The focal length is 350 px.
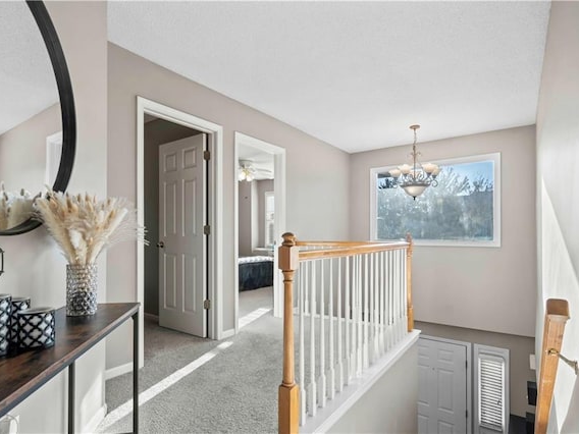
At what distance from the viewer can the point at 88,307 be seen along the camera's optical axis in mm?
1496

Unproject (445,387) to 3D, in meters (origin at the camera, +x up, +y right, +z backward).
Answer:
(-2.61, 2.40, -5.38)

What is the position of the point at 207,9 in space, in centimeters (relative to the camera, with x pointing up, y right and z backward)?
(130, -51, -220)

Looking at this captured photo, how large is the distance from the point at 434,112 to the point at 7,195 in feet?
13.4

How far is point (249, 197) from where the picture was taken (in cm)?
934

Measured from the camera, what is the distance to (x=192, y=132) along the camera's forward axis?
4.22m

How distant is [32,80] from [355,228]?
519 centimetres

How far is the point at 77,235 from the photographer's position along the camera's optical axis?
1448 mm

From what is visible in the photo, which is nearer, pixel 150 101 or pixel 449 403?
pixel 150 101

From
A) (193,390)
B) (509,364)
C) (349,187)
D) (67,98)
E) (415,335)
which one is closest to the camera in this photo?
(67,98)

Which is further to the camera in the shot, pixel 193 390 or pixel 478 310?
pixel 478 310

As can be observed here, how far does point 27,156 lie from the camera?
1411mm

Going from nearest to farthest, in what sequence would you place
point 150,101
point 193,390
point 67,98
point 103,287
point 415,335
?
point 67,98 → point 103,287 → point 193,390 → point 150,101 → point 415,335

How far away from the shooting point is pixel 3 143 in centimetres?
128

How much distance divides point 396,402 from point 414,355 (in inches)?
24.8

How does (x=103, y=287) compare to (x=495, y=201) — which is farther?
(x=495, y=201)

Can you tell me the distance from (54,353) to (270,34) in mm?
2270

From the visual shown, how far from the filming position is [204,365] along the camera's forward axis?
2.77 metres

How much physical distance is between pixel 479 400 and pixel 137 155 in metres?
5.64

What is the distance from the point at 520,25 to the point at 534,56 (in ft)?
1.79

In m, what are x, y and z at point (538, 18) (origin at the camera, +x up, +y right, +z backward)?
(1.30, 1.63, -2.29)

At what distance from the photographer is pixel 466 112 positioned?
4122mm

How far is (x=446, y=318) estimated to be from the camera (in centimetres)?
517
